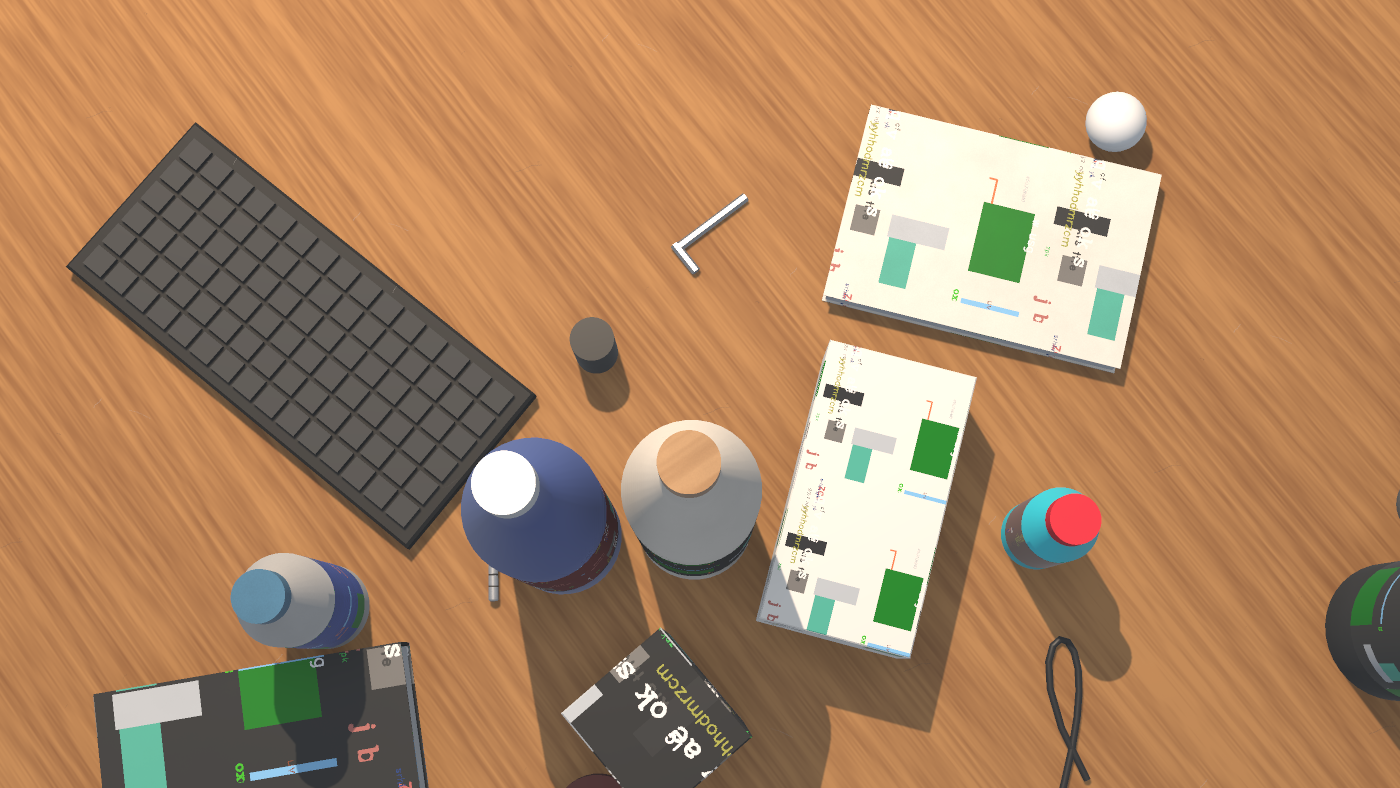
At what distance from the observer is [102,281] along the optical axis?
1.021m

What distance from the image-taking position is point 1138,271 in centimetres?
101.6

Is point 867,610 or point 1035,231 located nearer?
point 867,610

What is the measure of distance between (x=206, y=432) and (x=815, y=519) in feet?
1.343

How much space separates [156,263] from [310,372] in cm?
12.9

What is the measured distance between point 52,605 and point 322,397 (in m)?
0.221

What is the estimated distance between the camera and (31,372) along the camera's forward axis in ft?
3.363

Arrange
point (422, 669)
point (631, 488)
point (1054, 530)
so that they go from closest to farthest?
1. point (631, 488)
2. point (1054, 530)
3. point (422, 669)

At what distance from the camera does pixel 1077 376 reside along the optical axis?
1.021m

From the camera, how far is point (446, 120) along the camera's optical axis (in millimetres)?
1054

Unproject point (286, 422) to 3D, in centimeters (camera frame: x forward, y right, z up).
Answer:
(100.1, -27.0, -1.9)

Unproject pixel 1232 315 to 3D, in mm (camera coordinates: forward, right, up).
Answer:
(1027, 357, 53)

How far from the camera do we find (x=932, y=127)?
3.393 feet

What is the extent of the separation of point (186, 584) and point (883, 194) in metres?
0.526

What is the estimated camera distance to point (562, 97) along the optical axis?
1.057 metres

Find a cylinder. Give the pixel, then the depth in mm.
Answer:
(594, 345), 981 mm

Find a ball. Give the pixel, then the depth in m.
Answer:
(1116, 121), 1.011 m

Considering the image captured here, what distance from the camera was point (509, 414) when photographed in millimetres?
1004

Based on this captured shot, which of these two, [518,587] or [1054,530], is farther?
[518,587]
